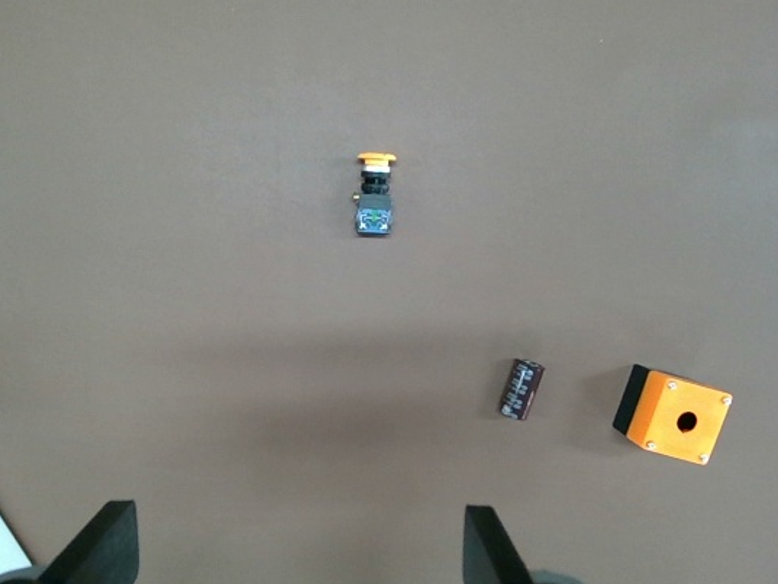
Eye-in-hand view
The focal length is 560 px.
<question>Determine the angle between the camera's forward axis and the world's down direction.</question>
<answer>8 deg</answer>
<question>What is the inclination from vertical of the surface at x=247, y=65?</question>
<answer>90 deg</answer>
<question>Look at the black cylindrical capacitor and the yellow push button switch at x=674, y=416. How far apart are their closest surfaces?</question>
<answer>10.3 centimetres</answer>
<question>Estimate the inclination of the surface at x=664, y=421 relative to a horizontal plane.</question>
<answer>2 deg</answer>
